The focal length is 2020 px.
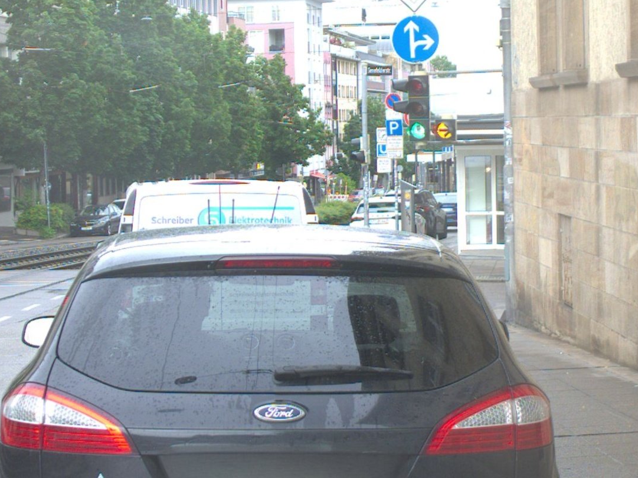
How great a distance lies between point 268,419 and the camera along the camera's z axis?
18.2ft

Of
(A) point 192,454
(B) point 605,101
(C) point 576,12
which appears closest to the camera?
(A) point 192,454

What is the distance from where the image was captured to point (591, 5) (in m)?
20.4

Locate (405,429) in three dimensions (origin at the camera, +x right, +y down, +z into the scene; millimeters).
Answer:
(237, 520, 5563)

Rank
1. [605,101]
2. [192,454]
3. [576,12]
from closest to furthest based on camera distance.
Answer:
[192,454] < [605,101] < [576,12]

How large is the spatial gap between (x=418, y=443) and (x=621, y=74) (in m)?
13.3

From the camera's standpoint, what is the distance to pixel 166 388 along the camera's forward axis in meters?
5.58

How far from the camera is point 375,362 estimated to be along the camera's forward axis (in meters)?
5.60

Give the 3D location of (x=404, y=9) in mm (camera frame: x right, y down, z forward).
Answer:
(1041, -2777, 24654)

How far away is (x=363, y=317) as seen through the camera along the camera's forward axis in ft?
18.5

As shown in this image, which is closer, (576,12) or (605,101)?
(605,101)

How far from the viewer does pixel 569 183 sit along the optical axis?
21496 mm

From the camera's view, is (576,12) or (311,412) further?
(576,12)

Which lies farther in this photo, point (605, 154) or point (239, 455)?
point (605, 154)

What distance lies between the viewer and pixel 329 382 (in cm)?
558

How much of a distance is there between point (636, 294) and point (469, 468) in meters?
12.5

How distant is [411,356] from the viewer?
18.5ft

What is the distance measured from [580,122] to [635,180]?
2888mm

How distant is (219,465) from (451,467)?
2.09 feet

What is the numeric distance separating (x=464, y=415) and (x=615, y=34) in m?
13.2

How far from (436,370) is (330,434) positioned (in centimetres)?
35

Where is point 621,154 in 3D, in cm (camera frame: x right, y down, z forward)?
(275, -77, 1847)

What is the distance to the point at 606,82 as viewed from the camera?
19041 mm
